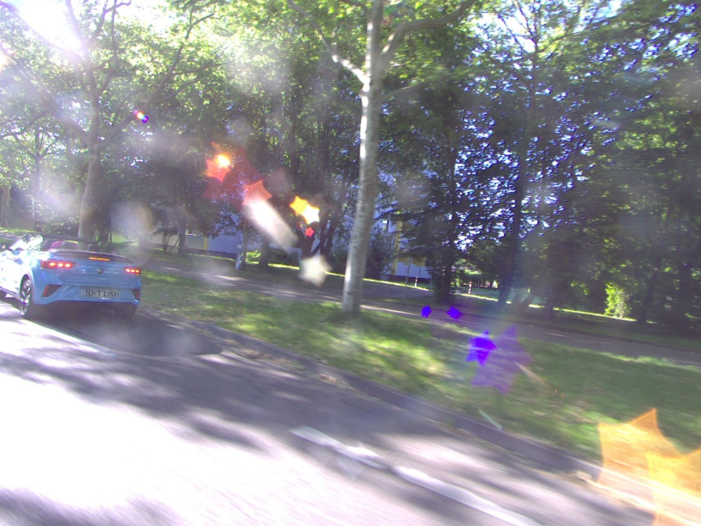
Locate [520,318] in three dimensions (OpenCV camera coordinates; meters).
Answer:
(6.60, 2.06, 16.46)

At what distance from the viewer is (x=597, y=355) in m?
9.48

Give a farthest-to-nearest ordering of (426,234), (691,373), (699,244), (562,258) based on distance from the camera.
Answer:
(699,244)
(426,234)
(562,258)
(691,373)

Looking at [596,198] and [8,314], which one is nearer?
[8,314]

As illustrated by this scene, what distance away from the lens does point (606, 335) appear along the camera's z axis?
526 inches

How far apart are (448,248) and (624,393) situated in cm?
1096

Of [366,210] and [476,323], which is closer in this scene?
[366,210]

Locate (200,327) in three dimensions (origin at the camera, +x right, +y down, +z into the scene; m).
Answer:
(-2.99, 1.24, 8.74)

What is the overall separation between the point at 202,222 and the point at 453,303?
20.9 metres

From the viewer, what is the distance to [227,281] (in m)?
18.5

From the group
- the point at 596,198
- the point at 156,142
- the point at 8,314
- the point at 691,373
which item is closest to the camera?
the point at 8,314

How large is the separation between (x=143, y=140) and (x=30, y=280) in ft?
63.6

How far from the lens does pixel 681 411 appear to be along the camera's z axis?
566cm

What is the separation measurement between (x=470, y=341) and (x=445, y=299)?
945 cm

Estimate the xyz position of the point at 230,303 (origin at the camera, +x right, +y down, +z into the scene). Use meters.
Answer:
(-3.36, 1.10, 12.26)

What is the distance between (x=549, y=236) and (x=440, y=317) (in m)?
5.09

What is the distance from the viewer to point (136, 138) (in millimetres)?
24034

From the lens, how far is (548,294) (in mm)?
14742

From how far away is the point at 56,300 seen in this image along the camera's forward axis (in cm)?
720

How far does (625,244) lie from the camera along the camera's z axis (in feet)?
53.9

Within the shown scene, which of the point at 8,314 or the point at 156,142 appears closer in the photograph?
the point at 8,314

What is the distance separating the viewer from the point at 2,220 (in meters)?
50.4

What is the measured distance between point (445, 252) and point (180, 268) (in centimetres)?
1378
